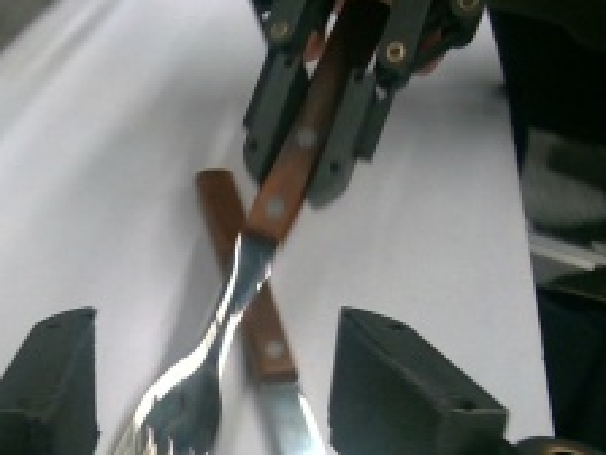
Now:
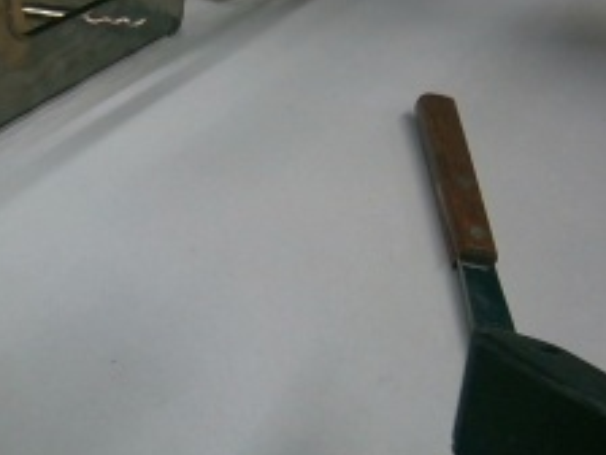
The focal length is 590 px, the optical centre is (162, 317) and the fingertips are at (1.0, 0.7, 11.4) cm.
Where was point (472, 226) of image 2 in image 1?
[268, 342]
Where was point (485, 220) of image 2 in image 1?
[279, 329]
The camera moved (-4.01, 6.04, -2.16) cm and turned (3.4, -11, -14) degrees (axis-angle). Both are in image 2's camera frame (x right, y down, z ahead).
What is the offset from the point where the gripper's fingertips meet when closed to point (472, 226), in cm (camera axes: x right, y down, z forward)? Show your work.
Same point in image 1: (268, 342)
Lens distortion: small
With the camera's turn undone = (268, 342) rotated by (-3.4, 11, 14) degrees = (376, 420)
Shift in y = 420 - 226 = 194 px
Pixels from centre = 420 - 317 = 103 px
Depth = (focal length × move down - pixels from centre × move ahead) / shift = (590 × 6.04 - 103 × (-2.16)) / 194 = (3563.6 - (-222.48)) / 194 = 3786.08 / 194 = 19.5 cm
Right of the camera = (x - centre x) × depth / focal length = (472 - 162) × 19.5 / 590 = 10.2 cm
Down from the camera = (y - centre y) × depth / focal length = (226 - 317) × 19.5 / 590 = -3.0 cm
Offset = (right, down, depth) - fingertips = (10.2, -3.0, 19.5) - (1.0, 0.7, 11.4) = (9.2, -3.7, 8.1) cm
Between the fingers? no
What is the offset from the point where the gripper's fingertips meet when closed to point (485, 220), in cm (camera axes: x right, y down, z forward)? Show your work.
Same point in image 1: (279, 329)
Lens distortion: small
With the camera's turn undone = (279, 329) rotated by (-3.4, 11, 14) degrees = (391, 410)
Shift in y = 410 - 220 = 190 px
Pixels from centre = 410 - 317 = 93 px
Depth = (focal length × move down - pixels from centre × move ahead) / shift = (590 × 6.04 - 93 × (-2.16)) / 190 = (3563.6 - (-200.88)) / 190 = 3764.48 / 190 = 19.8 cm
Right of the camera = (x - centre x) × depth / focal length = (485 - 162) × 19.8 / 590 = 10.8 cm
Down from the camera = (y - centre y) × depth / focal length = (220 - 317) × 19.8 / 590 = -3.3 cm
Offset = (right, down, depth) - fingertips = (10.8, -3.3, 19.8) - (1.0, 0.7, 11.4) = (9.8, -4.0, 8.4) cm
Between the fingers? no
